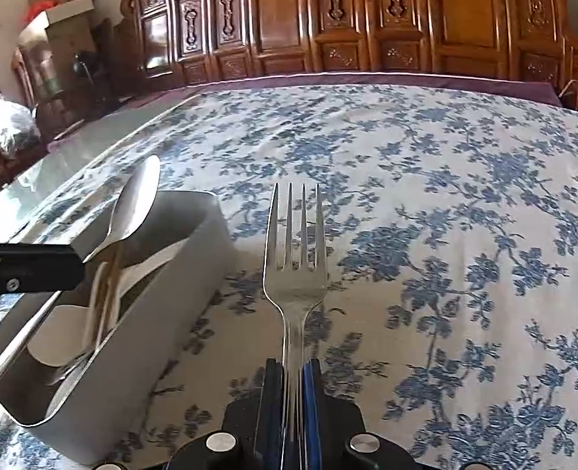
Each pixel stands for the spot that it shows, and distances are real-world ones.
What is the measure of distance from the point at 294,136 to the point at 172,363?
34.7 cm

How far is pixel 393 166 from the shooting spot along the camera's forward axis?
36.6 cm

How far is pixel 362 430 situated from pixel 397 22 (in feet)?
4.33

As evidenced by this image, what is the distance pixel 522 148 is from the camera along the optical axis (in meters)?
0.37

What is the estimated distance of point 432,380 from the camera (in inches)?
6.89

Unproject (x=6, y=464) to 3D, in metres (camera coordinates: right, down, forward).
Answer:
(-0.205, 0.153, 0.161)

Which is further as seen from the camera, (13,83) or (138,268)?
(13,83)

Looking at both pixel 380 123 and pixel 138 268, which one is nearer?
pixel 138 268

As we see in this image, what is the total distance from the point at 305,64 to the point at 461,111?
98.1 centimetres

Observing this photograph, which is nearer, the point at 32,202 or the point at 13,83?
the point at 32,202

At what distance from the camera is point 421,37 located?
1.06 meters

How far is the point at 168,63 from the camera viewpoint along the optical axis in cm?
161.5

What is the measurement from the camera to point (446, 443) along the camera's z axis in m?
0.15

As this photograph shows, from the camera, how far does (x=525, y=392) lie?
154mm

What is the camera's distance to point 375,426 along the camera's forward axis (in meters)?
0.16

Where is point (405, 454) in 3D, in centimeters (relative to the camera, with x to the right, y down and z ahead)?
(2.7, 4.9, 6.8)

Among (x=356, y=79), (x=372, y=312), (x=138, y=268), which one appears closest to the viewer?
(x=372, y=312)

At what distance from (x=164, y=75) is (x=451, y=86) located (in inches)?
53.82

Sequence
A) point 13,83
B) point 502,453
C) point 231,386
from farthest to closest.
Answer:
point 13,83
point 231,386
point 502,453

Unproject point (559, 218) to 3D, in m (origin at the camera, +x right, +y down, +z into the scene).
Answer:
(0.238, -0.023, 0.258)

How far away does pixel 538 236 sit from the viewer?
0.809ft

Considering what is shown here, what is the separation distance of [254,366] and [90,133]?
2.974 feet

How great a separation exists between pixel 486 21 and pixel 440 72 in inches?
10.09
